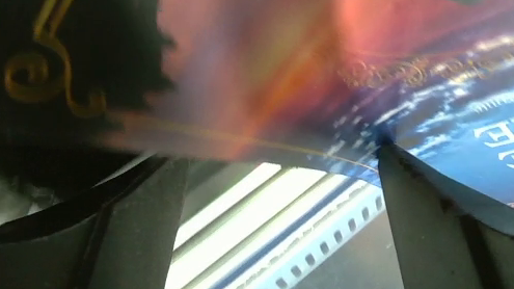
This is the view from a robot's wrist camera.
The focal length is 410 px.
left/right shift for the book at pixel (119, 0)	Left 3.5 cm.
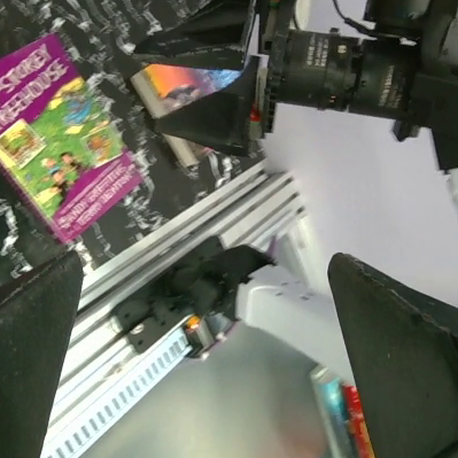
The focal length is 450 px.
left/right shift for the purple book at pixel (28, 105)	Left 20.1 cm.
